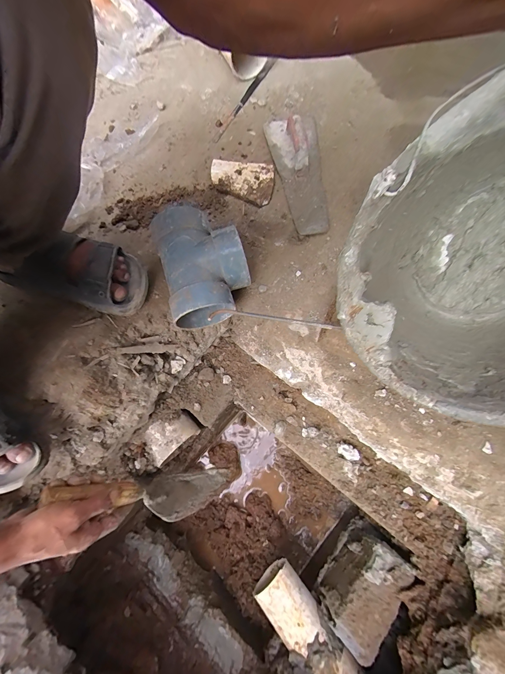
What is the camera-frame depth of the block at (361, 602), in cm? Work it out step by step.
Edge pixels: (386, 542), (338, 637)
True size across the line of sight: about 20.3 cm
Size in the image = sqrt((386 - 338)^2 + (637 - 542)^2) = 106 px
Focal length: about 270 px
Distance from the camera = focal length * true size / size in the image = 270 * 20.3 / 106 = 51.7 cm
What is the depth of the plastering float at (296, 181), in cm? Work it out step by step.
Edge pixels: (288, 116), (317, 234)
True size across the line of sight: about 23.0 cm
Size in the image = sqrt((317 - 288)^2 + (234 - 116)^2) = 122 px
Distance from the camera = focal length * true size / size in the image = 270 * 23.0 / 122 = 50.9 cm
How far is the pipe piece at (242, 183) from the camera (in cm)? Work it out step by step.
Edge pixels: (211, 183), (275, 183)
True size across the line of sight: about 12.2 cm
Size in the image = 275 - 211 = 64 px
Distance from the camera = focal length * true size / size in the image = 270 * 12.2 / 64 = 51.5 cm
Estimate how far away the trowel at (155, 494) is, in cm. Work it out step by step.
Edge pixels: (39, 506), (230, 484)
True size across the line of sight: about 30.6 cm
Size in the image = sqrt((230 - 39)^2 + (506 - 484)^2) = 192 px
Distance from the camera = focal length * true size / size in the image = 270 * 30.6 / 192 = 43.0 cm
